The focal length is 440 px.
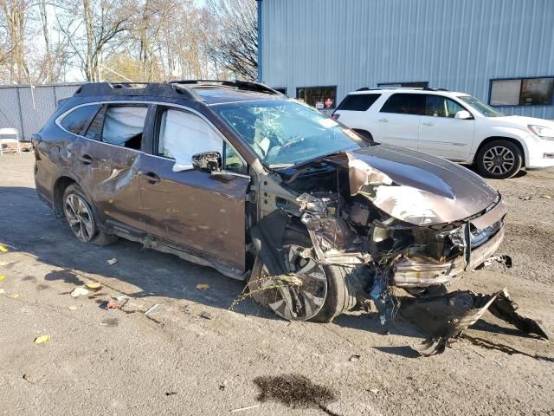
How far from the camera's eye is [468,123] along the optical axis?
30.5 feet

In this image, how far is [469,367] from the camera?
2969mm

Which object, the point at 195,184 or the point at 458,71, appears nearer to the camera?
the point at 195,184

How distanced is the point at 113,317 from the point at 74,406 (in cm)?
110

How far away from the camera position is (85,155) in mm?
5066

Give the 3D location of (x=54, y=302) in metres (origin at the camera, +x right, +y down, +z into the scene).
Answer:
(-2.02, 0.86, 4.02)

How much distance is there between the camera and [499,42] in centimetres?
1425

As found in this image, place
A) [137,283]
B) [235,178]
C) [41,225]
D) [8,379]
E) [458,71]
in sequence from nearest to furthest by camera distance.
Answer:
[8,379] < [235,178] < [137,283] < [41,225] < [458,71]

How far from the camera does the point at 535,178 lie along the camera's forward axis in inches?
359

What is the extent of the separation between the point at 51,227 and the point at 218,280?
3257 millimetres

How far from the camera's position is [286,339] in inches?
133

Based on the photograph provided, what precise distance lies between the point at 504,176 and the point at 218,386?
8188 millimetres

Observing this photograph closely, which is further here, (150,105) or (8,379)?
(150,105)

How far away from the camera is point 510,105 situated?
47.4 feet

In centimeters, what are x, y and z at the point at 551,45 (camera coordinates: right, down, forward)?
(843, -498, 1354)

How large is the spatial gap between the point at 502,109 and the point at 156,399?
1496 centimetres

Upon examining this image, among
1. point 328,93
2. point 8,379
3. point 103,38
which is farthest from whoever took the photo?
point 103,38

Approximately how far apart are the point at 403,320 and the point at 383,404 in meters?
1.06

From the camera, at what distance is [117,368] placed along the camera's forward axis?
305cm

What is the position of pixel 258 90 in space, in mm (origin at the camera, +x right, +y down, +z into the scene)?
(-218, -1371, 5160)

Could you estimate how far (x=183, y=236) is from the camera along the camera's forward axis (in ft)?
13.6

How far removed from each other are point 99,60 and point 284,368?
2948cm

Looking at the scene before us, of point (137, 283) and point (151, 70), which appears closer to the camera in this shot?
point (137, 283)
